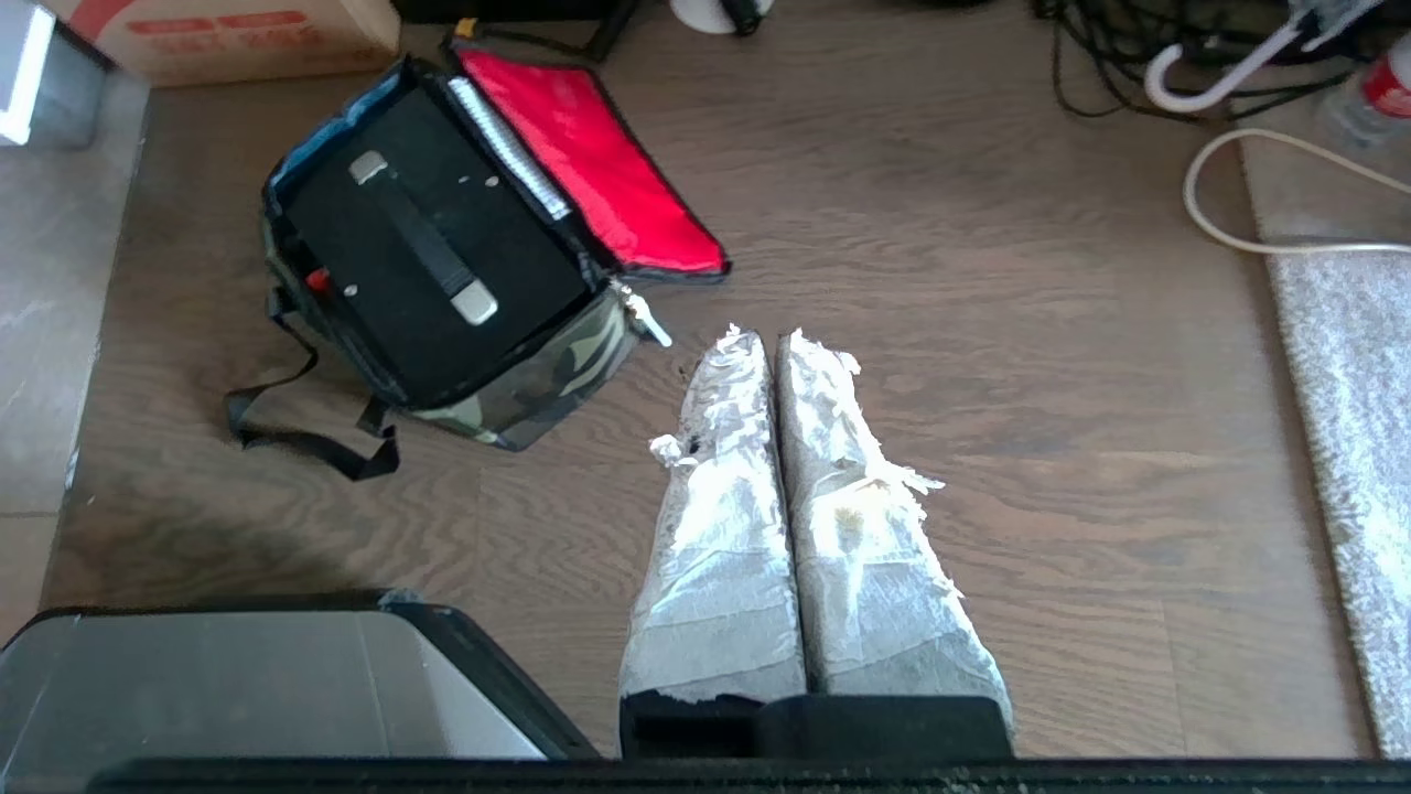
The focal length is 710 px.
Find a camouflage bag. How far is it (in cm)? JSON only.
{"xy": [541, 128], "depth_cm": 62.7}
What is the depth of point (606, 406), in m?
0.691
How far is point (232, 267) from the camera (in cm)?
76.6
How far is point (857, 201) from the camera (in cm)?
72.1
